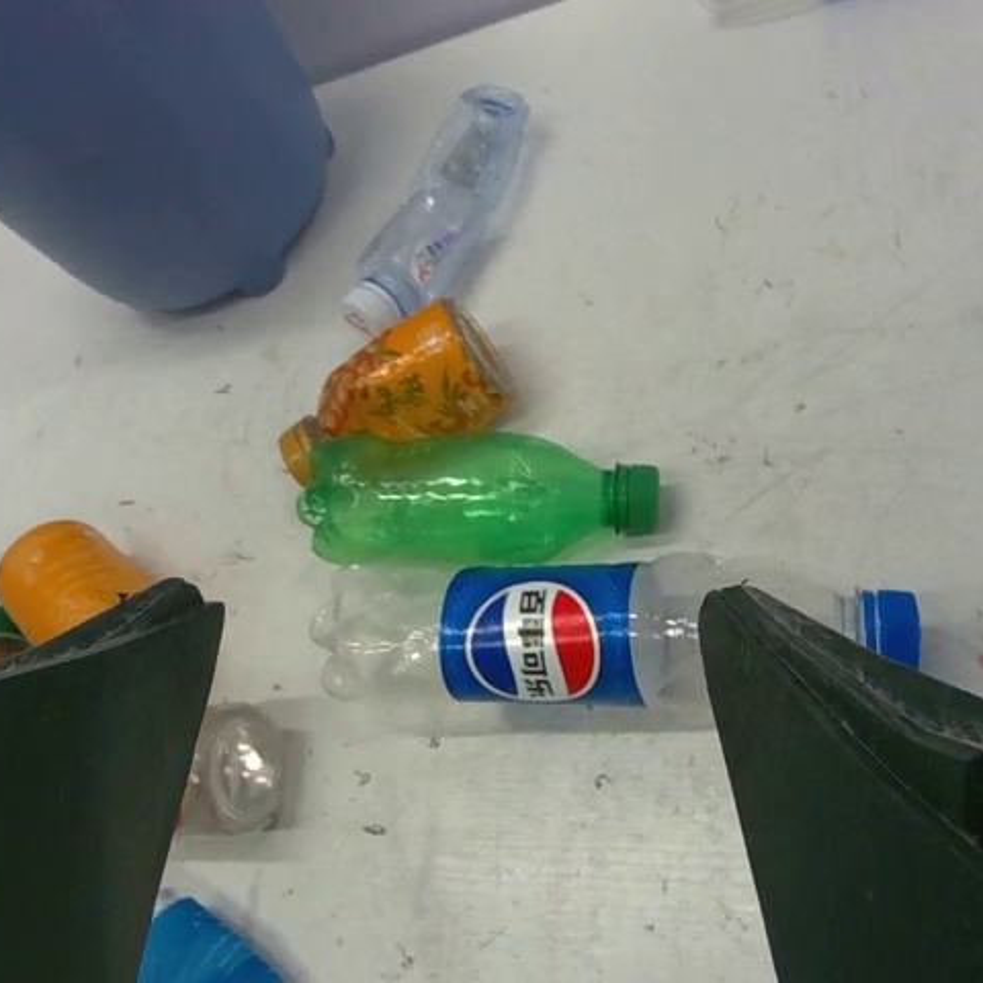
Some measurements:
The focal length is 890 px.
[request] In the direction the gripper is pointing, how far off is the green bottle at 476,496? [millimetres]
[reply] approx. 161 millimetres
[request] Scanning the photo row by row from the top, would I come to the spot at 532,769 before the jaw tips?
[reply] no
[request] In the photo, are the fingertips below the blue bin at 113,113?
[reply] yes
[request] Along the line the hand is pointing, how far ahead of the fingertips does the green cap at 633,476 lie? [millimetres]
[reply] approx. 167 millimetres
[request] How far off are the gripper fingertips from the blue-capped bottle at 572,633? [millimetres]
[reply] approx. 183 millimetres
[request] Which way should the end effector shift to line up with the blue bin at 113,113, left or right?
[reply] left
